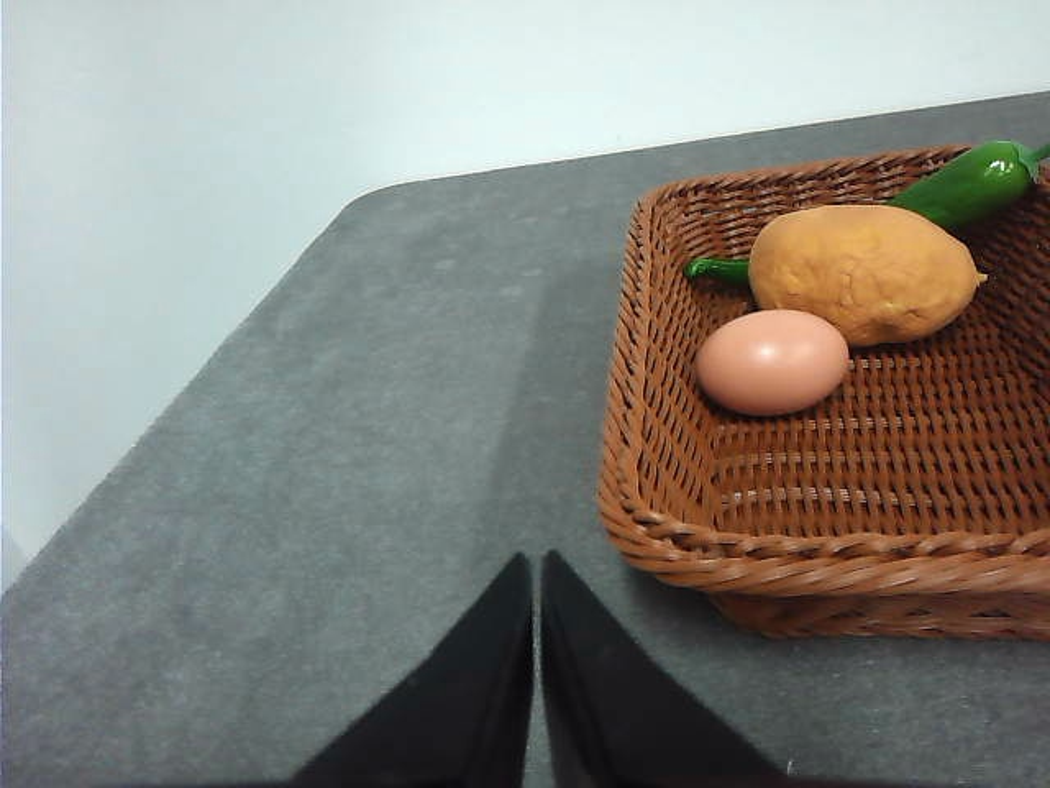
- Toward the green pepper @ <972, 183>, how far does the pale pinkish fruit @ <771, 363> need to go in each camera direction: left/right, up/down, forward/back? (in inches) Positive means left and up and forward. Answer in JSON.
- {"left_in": -4.2, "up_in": 3.3, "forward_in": 2.0}
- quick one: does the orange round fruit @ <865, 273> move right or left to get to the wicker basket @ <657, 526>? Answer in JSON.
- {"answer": "left"}
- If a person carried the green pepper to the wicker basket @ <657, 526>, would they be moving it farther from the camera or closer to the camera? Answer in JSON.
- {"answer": "closer"}
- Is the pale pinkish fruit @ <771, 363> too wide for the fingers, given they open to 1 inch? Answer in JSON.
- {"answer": true}
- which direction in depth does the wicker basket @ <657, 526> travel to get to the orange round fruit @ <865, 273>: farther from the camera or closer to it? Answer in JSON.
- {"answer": "farther"}
